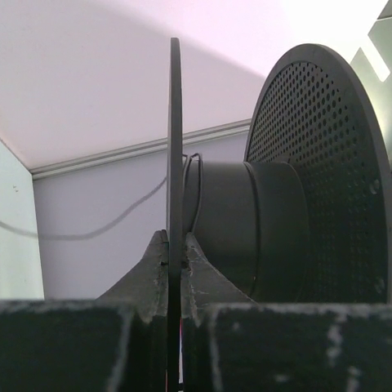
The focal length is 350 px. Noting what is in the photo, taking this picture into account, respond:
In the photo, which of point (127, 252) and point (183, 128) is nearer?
point (127, 252)

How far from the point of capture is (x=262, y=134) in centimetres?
22.1

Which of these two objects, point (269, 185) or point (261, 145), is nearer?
point (269, 185)

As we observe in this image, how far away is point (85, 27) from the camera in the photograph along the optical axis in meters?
0.637

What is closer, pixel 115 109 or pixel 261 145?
pixel 261 145

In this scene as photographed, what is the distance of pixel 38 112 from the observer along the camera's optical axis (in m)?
0.802

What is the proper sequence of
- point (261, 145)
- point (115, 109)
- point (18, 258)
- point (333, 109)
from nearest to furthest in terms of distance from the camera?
1. point (333, 109)
2. point (261, 145)
3. point (18, 258)
4. point (115, 109)

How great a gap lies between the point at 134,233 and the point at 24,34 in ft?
1.826

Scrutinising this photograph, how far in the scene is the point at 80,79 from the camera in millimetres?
748

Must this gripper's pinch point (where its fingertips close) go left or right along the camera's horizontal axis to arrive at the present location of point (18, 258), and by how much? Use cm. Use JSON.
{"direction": "left", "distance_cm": 38.6}

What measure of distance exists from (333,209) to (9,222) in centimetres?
77.6

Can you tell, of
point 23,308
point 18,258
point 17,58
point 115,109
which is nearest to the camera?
point 23,308

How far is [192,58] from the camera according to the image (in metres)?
0.789

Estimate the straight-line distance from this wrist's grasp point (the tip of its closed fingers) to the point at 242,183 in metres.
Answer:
0.048

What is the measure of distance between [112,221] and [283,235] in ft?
2.878

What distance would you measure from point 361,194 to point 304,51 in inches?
3.18

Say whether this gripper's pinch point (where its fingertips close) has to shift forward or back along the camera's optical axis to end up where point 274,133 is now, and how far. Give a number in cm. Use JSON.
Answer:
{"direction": "forward", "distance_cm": 5.2}

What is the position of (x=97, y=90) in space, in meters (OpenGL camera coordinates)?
(-0.226, 0.242, -0.794)

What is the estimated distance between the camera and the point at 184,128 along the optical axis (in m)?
1.040

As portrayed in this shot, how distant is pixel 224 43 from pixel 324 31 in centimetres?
24.6

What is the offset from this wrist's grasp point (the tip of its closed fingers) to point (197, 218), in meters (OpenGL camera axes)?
(0.009, 0.009, -0.010)

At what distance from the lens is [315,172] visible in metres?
0.155

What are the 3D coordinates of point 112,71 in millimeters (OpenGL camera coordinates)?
(-181, 271, -756)

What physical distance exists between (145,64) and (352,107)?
705 mm

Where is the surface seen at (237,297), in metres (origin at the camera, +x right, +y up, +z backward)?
(0.009, -0.023, -0.081)

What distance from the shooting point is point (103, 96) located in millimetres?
819

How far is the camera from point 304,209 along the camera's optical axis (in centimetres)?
16.4
